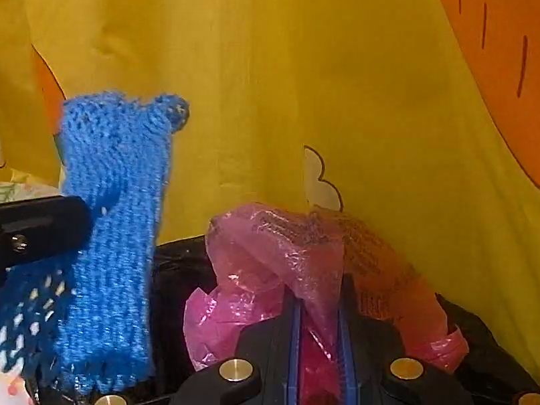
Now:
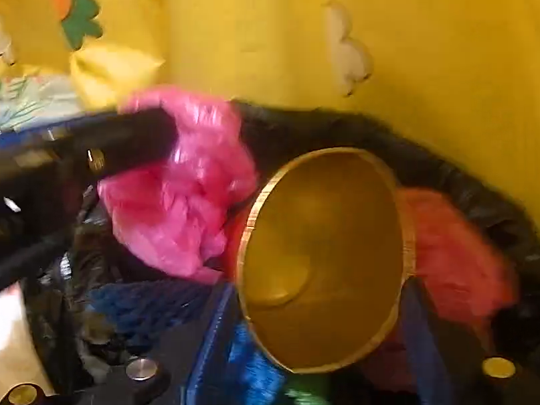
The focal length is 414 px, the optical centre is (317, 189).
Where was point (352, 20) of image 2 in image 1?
[328, 161]
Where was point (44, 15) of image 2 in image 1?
[35, 126]
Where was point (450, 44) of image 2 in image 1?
[412, 185]
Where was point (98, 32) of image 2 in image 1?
hidden
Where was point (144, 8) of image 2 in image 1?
hidden
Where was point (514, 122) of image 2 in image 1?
[468, 249]
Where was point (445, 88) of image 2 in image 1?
[407, 223]
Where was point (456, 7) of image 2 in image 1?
[417, 153]
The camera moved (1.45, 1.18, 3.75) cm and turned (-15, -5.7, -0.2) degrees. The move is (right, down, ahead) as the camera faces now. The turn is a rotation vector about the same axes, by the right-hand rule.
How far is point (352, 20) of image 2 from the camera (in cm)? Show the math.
Match in image 1: (328, 161)
Lens distortion: too large to triangulate
Depth by eye ≈ 25.0 cm
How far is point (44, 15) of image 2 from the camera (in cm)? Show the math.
Match in image 1: (35, 126)
Lens distortion: too large to triangulate
Depth by eye ≈ 35.6 cm
